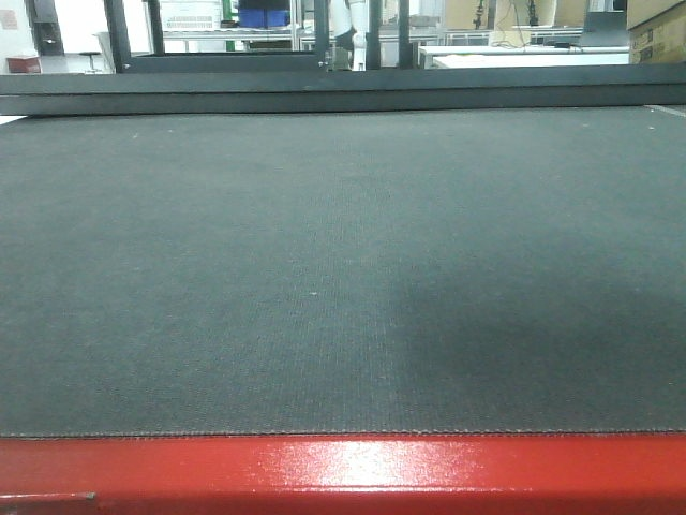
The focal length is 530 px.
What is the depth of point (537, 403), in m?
0.272
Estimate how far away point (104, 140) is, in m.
0.883
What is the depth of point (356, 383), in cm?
29.0
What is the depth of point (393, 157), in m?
0.747
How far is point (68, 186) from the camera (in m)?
0.653
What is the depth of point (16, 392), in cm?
29.2
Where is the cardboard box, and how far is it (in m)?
(655, 30), 1.100 m
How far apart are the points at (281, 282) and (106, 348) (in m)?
0.132
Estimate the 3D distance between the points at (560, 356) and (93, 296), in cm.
32.4
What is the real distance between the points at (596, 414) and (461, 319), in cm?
10.6
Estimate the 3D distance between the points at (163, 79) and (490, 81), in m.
0.652
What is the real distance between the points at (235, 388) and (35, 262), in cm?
26.4
